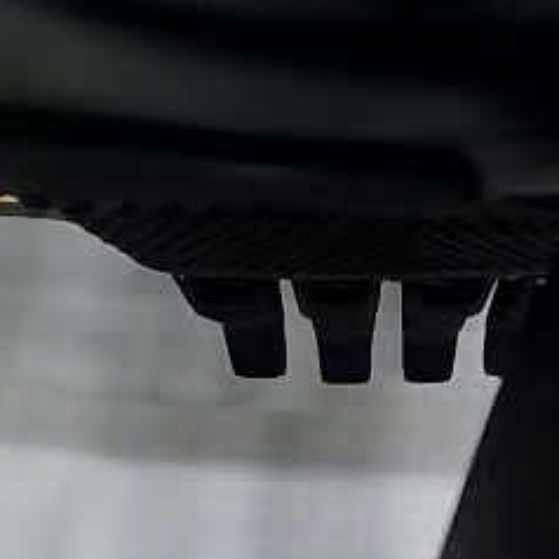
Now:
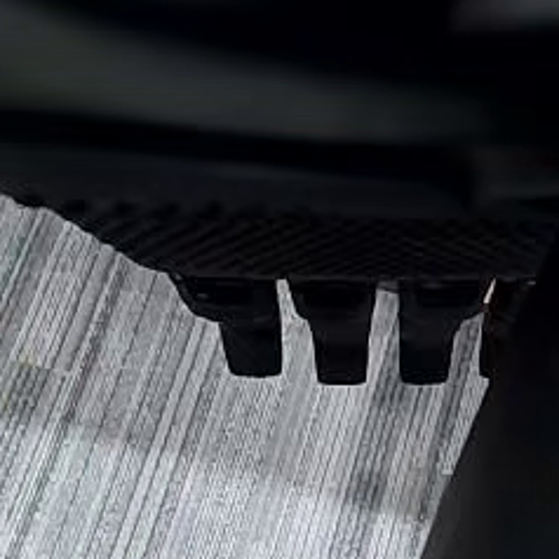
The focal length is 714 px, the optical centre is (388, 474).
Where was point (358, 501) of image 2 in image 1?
out of view
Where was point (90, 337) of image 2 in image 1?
hidden
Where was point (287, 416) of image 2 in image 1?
out of view
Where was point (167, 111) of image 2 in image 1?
on the gripper
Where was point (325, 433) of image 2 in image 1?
out of view
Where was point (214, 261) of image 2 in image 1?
on the gripper
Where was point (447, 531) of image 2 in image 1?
on the gripper
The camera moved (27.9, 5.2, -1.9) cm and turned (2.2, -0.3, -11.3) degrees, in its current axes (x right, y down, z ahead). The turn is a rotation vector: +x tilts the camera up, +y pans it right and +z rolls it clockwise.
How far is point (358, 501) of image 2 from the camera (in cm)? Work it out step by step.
Match in image 1: out of view, so can't triangulate
Depth ~ 65.8 cm
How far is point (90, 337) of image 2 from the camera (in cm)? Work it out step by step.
Match in image 1: hidden, so can't triangulate
Depth ~ 68.1 cm
